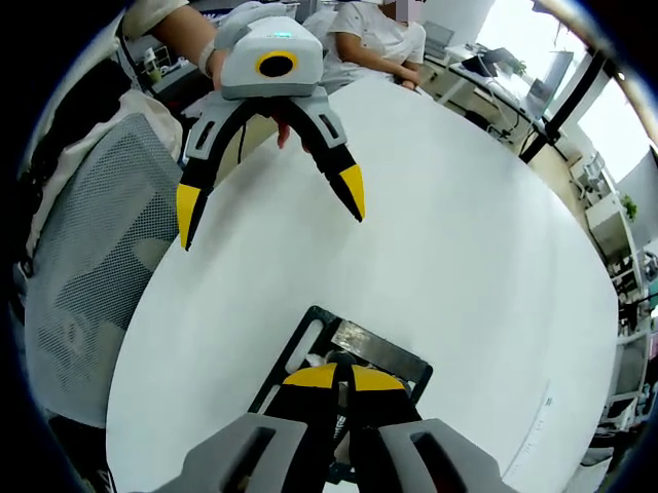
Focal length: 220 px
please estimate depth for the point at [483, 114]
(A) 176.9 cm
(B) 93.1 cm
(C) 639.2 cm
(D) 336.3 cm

A

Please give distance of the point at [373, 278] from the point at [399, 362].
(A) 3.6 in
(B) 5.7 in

A

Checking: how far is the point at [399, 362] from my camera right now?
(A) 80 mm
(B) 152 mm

B

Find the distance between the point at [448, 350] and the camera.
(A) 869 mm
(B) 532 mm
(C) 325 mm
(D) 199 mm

D

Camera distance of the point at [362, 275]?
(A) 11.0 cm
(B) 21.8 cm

B

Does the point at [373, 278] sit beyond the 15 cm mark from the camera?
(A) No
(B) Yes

B

